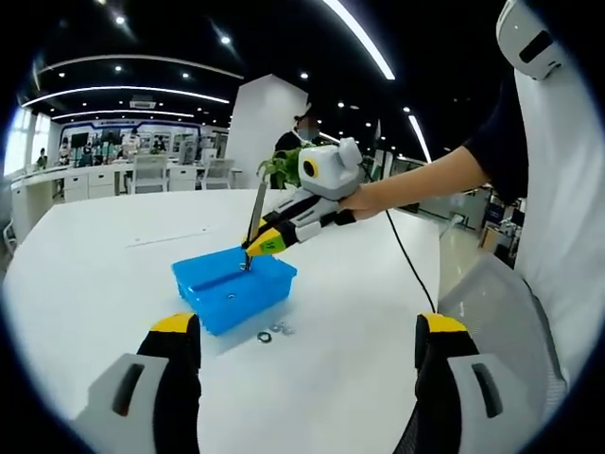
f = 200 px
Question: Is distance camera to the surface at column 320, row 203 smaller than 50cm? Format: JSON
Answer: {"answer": true}

